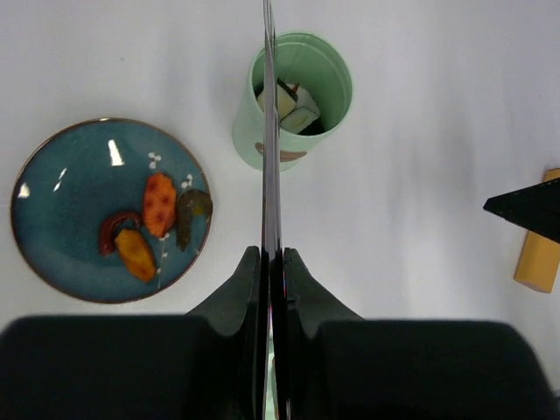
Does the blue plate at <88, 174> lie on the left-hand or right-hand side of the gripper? Left, I think.
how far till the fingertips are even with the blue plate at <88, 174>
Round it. Roughly 8 inches ahead of the tips.
